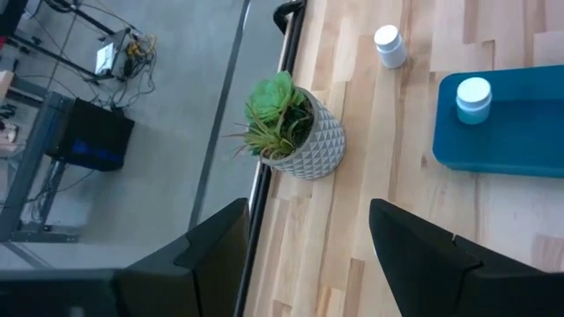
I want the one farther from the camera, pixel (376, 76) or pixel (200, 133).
Pixel (200, 133).
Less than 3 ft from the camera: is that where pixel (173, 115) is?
Nope.
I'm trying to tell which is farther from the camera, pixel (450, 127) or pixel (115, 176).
Pixel (115, 176).
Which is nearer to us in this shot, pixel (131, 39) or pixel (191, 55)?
Pixel (191, 55).
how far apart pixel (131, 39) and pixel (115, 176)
Approximately 4.7 ft.
